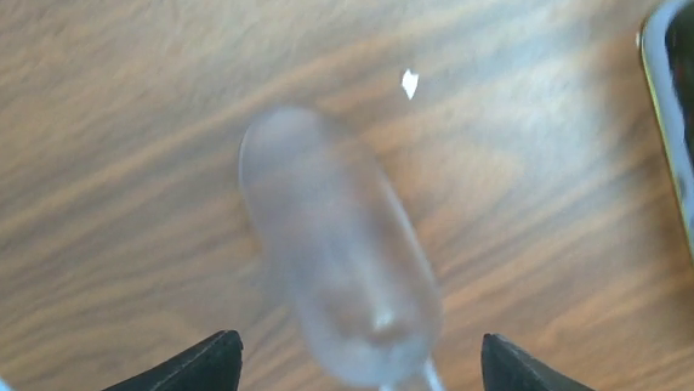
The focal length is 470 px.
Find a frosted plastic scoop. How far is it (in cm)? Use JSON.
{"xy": [328, 216], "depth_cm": 19.4}
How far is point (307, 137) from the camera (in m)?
0.182
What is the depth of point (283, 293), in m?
0.208
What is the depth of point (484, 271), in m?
0.210
